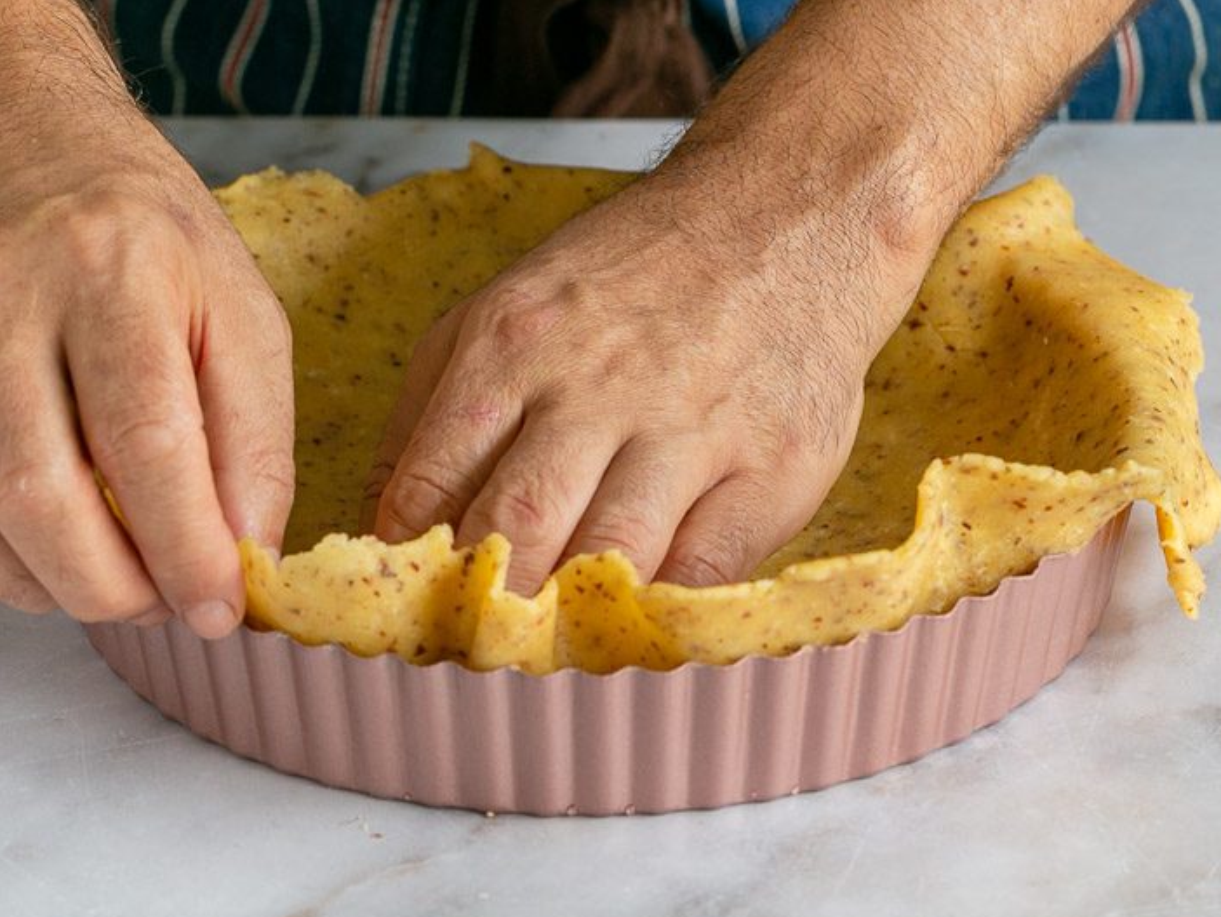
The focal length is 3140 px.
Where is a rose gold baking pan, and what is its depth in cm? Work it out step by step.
Pixel: (630, 705)
Opposite edges: (143, 698), (1089, 635)
Size in the image = sqrt((1089 - 143)^2 + (698 - 635)^2) = 948 px
True size ≈ 23.5 cm
Depth = focal length * true size / size in the image = 3140 * 23.5 / 948 = 77.8 cm
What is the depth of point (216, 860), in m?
0.775
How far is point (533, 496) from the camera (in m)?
0.767
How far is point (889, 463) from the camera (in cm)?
86.3
